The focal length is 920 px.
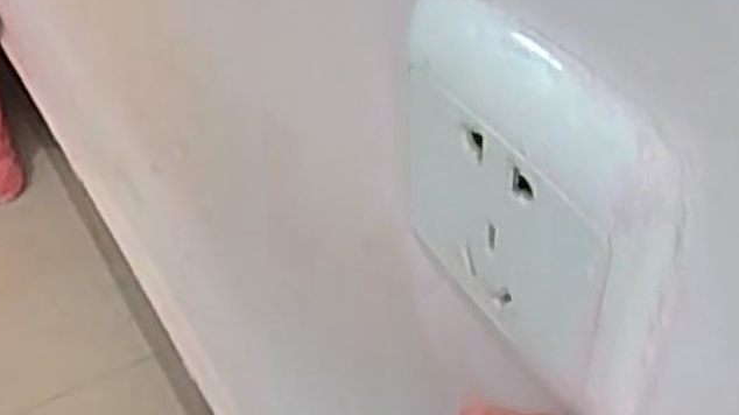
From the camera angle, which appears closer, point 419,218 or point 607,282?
point 607,282

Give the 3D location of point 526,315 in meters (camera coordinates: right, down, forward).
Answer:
(0.036, 0.025, 0.210)

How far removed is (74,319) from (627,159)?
82.6 cm

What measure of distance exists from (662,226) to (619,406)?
2.05 inches

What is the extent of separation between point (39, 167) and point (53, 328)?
0.260 metres

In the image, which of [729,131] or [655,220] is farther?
[729,131]

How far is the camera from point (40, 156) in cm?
112.0

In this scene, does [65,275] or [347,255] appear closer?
[347,255]

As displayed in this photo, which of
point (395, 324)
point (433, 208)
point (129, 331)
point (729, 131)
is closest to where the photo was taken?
point (433, 208)

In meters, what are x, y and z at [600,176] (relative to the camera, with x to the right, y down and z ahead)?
(0.043, -0.006, 0.169)

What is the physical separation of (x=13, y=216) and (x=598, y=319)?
3.116ft

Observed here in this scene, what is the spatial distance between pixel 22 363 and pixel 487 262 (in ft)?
2.504

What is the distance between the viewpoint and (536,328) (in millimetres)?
208

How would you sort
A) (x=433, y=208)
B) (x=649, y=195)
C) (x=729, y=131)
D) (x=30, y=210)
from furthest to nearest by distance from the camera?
1. (x=30, y=210)
2. (x=729, y=131)
3. (x=433, y=208)
4. (x=649, y=195)

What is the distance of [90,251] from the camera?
0.975m

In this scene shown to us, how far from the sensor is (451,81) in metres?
0.202

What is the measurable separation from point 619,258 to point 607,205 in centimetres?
1.0

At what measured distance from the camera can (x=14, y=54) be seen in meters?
1.067

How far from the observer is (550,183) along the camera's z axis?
0.595 ft

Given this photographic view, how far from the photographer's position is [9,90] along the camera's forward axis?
42.94 inches

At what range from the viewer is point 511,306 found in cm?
21.5

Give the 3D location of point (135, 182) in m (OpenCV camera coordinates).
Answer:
(-0.173, -0.019, 0.684)

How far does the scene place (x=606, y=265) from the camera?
173 mm
